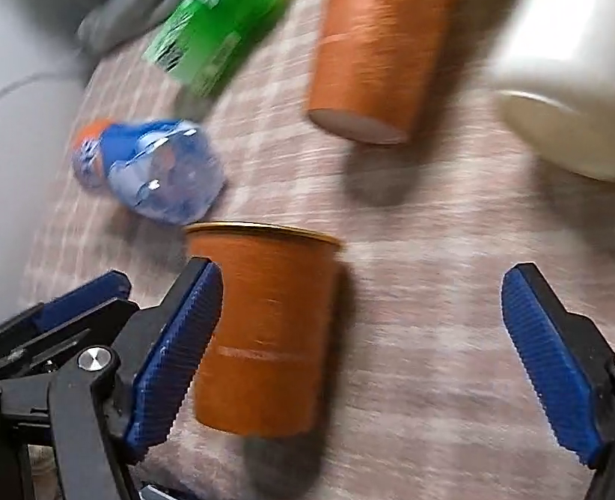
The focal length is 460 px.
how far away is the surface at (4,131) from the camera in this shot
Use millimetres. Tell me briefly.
Roughly 503 mm from the viewpoint.
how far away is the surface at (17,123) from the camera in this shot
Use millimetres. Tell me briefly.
Roughly 518 mm from the viewpoint.
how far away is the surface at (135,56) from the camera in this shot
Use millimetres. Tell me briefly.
Roughly 469 mm from the viewpoint.
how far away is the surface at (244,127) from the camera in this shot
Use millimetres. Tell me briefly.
Roughly 307 mm from the viewpoint.
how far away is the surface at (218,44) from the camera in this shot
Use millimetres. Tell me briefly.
Roughly 314 mm from the viewpoint.
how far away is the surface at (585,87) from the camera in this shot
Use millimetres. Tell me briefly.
Roughly 113 mm from the viewpoint.
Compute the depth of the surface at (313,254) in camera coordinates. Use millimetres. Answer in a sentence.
I'd say 182 mm.
